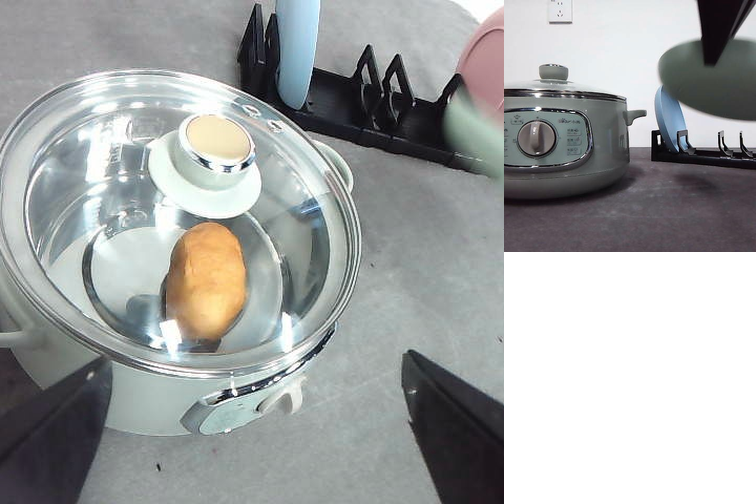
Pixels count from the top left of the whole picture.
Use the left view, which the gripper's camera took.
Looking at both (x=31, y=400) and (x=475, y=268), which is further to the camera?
(x=475, y=268)

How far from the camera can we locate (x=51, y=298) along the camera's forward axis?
0.844 ft

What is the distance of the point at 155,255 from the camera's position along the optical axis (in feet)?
1.376

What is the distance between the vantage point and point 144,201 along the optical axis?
0.424 m

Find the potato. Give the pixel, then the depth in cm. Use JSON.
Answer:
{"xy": [206, 277], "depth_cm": 33.2}

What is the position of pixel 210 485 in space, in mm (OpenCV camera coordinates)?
(-31, 176, 361)

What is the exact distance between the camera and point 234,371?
0.268 meters

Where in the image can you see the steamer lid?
[178, 210]

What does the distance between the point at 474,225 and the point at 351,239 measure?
1.186 feet

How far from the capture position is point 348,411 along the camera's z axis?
16.94 inches

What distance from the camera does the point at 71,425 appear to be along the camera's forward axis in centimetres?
10.1

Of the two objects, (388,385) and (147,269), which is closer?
(147,269)

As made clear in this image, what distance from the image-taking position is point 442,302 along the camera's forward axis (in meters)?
0.540

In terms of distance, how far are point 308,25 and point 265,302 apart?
279 mm

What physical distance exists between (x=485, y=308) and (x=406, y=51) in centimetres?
51.5

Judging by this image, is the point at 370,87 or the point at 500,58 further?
the point at 370,87

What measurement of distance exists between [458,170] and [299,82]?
302 millimetres

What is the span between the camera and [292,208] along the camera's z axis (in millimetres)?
407

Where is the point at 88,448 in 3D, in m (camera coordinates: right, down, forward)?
(-0.037, 0.045, 0.110)
